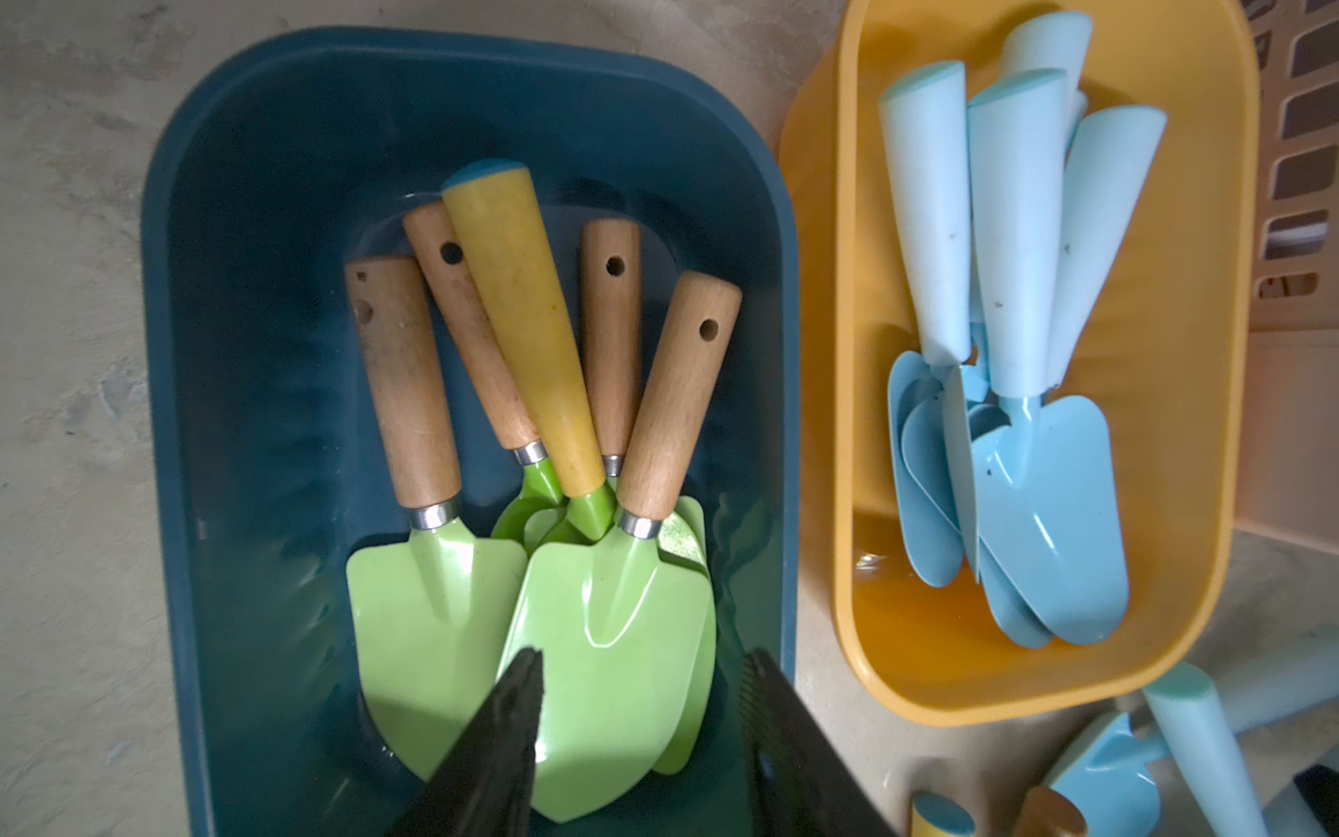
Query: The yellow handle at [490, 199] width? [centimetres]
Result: 2.2 centimetres
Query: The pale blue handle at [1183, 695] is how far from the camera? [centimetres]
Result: 21.4 centimetres.
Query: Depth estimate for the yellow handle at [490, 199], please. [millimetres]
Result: 126 millimetres.
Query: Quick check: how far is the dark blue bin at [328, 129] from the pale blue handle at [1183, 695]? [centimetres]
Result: Roughly 39.6 centimetres.
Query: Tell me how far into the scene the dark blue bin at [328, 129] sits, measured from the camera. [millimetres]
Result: Its depth is about 130 millimetres.
